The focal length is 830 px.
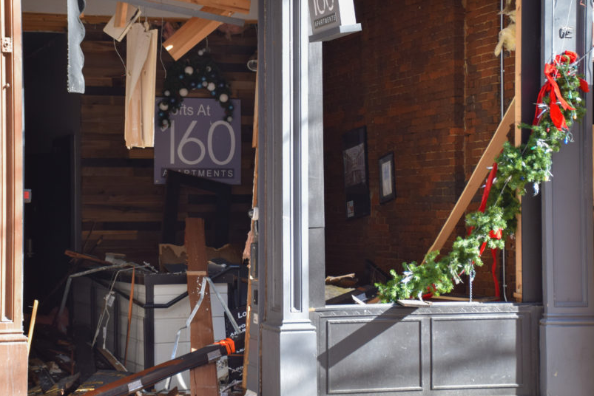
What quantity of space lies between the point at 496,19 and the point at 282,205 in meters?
3.45

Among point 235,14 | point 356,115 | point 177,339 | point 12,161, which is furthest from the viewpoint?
point 356,115

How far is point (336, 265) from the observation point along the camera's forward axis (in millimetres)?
11423

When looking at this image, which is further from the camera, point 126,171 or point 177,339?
point 126,171

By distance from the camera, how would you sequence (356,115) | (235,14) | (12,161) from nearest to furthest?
(12,161), (235,14), (356,115)

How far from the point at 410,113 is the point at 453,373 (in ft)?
12.8

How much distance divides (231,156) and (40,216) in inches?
127

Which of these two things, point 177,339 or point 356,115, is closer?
point 177,339

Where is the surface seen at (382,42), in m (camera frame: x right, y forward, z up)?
(1.05, 10.33, 1.93)

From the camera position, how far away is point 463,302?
22.7ft

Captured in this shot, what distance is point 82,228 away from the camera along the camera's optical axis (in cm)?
1071

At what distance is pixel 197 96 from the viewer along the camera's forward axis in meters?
10.9

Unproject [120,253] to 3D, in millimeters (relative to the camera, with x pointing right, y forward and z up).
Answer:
(-2311, 10873, -721)

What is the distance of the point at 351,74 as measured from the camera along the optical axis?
36.2 ft

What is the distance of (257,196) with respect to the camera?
6.91 m

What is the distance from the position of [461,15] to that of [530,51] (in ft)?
7.47

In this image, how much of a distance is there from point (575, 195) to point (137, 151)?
234 inches

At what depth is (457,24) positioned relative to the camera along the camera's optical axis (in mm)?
8982

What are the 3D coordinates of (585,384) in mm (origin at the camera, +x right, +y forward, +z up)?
(2304, 6769, -1492)

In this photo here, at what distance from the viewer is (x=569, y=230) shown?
22.3ft

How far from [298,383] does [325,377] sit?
0.79 feet

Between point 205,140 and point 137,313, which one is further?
point 205,140

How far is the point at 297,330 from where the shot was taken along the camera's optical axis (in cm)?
643
